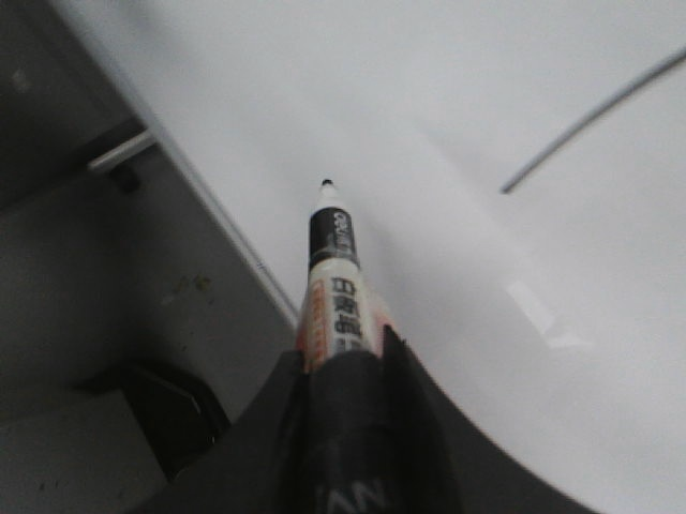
> Which lies at a shorter distance from the camera: the spot at <18, 308> or the spot at <314, 49>?
the spot at <314, 49>
> Looking at this photo, would you say the spot at <629, 221> is nearer to the camera than the spot at <443, 106>?
yes
> Taking 90 inches as the threshold, is the spot at <85, 321> beyond it from the camera?
no
> Say how far the spot at <18, 308> is from the spot at <629, 221>. (Unit: inches)
46.7 inches
> Please report the distance between the lens and the spot at <219, 396>. (Unit: inches)
41.4 inches
> What's the range from the camera to the spot at <177, 247>, in inches?
45.6 inches
